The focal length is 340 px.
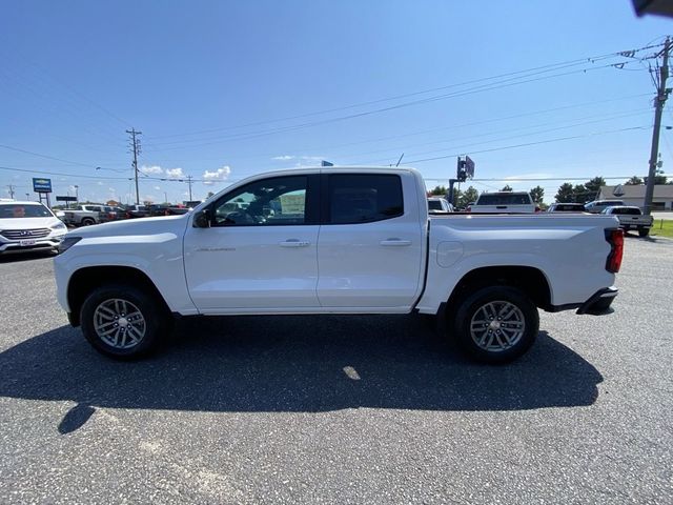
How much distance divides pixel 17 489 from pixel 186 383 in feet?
4.15

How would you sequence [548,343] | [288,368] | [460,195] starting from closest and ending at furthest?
[288,368] → [548,343] → [460,195]

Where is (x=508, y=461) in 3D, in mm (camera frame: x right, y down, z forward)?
(1126, 1367, 2223)

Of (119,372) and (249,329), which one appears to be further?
(249,329)

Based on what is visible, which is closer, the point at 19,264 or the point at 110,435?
the point at 110,435

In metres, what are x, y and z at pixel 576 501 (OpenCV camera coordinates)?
(1.36, 1.40, 1.92)

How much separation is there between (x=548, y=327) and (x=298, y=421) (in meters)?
3.70

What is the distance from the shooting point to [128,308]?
11.7ft

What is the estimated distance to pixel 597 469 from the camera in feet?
7.04

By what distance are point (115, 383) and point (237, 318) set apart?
192 centimetres

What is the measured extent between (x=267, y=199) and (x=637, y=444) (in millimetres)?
3573

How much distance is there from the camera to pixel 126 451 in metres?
2.30

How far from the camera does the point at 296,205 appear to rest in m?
3.49

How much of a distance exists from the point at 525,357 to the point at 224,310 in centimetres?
325

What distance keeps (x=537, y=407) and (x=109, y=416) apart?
344cm

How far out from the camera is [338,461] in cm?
222

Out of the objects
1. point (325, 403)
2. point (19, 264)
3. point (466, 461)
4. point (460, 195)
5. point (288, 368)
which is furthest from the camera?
point (460, 195)

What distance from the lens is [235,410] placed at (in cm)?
274

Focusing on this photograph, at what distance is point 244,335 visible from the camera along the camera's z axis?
4.27 meters

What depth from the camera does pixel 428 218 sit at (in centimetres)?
346

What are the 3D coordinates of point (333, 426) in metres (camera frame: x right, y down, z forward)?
(-0.02, 1.31, 2.56)

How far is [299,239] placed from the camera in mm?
3328
